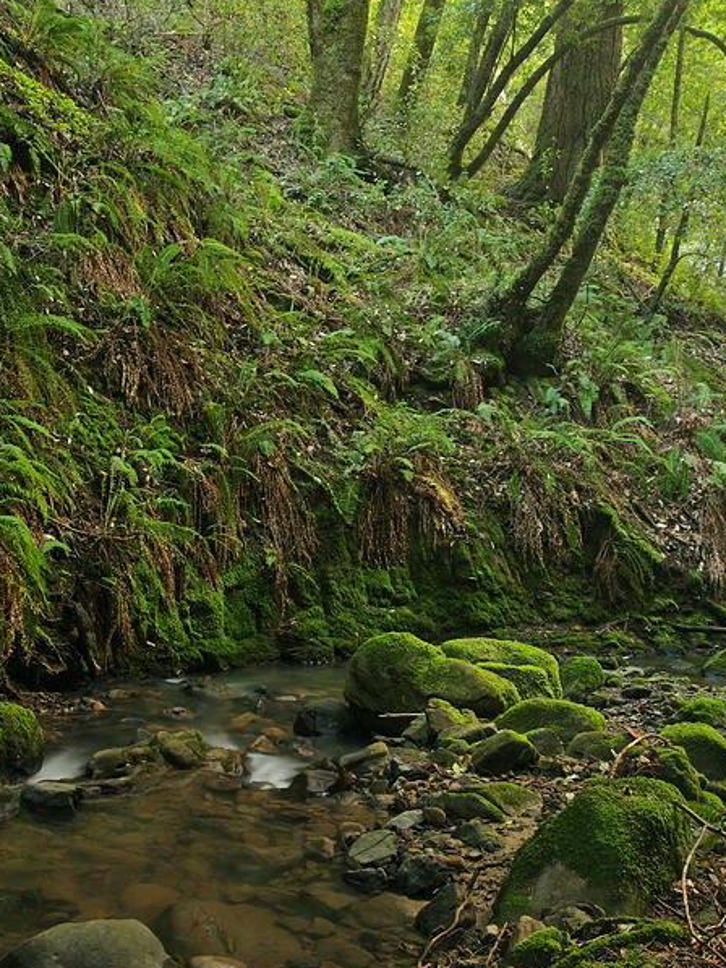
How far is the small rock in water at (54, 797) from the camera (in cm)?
369.1
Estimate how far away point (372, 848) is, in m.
3.66
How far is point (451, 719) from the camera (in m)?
5.11
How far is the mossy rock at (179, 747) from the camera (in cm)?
438.7
